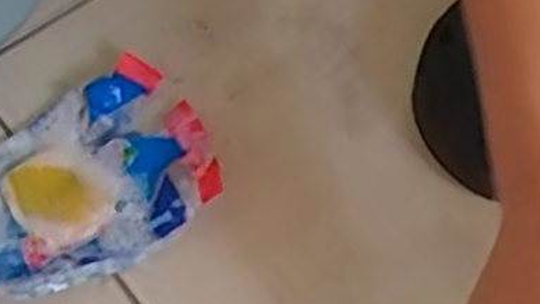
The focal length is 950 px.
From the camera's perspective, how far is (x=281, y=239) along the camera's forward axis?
51.2cm

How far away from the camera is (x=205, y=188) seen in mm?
495

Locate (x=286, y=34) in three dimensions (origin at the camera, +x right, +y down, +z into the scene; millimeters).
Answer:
(10, -71, 570)

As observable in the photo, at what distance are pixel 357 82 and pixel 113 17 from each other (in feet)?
0.49

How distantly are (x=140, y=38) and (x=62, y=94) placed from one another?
0.189 feet

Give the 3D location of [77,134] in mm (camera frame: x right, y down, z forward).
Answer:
(-106, -10, 523)

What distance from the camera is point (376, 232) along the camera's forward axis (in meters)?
0.51

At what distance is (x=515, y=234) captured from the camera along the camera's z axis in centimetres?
34.1

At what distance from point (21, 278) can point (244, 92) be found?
0.16 metres

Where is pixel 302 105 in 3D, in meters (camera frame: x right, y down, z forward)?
(0.018, -0.027, 0.548)

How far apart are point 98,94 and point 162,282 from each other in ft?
0.37

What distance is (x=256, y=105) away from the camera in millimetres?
546

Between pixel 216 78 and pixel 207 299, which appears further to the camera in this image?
pixel 216 78

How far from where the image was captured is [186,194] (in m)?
0.50

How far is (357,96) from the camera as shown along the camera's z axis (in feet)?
1.80

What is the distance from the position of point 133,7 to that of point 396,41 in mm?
159

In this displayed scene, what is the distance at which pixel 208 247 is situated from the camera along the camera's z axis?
19.83 inches

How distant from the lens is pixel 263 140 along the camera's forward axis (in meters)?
0.54

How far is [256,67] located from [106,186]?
0.374ft
